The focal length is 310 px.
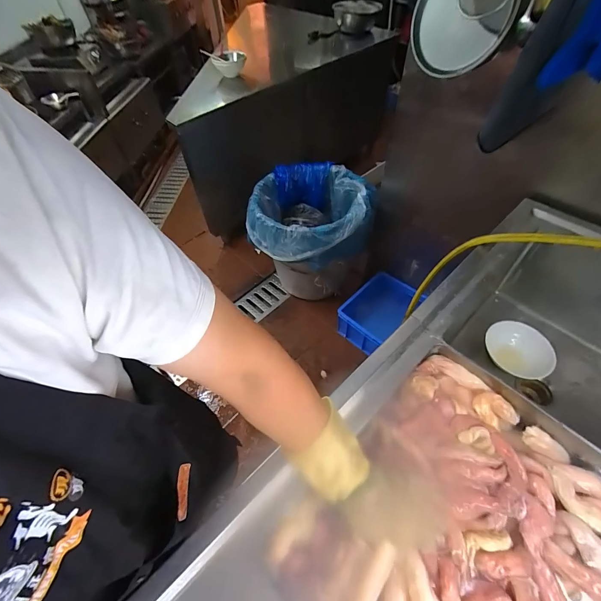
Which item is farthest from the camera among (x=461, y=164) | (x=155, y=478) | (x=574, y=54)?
(x=461, y=164)

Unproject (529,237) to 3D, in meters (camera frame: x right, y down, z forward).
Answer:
(0.549, -0.150, 0.744)

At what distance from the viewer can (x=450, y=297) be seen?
704mm

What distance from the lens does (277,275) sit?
1.825 meters

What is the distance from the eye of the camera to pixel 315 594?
438mm

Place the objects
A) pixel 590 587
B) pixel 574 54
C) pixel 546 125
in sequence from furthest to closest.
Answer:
pixel 546 125 → pixel 574 54 → pixel 590 587

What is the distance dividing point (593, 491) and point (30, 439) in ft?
2.549

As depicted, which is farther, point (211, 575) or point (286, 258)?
point (286, 258)

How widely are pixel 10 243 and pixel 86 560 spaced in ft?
0.962

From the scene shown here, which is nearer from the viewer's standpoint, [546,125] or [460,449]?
[460,449]

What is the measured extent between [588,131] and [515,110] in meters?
0.195

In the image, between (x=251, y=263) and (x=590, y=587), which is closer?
(x=590, y=587)

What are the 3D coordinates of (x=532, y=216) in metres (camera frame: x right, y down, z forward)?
(0.658, -0.238, 0.880)

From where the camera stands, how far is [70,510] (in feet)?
0.778

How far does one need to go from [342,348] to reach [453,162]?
941 mm

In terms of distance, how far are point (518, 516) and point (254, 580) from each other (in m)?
0.423

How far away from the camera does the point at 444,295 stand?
0.700m

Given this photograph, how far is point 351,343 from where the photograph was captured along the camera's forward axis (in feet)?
5.197

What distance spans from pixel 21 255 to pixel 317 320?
155.0 cm

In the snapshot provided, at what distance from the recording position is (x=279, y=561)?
18.54 inches

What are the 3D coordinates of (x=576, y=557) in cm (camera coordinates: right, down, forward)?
(42.2, 39.2, 47.6)

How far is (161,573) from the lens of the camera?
16.91 inches

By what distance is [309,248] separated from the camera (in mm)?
1305
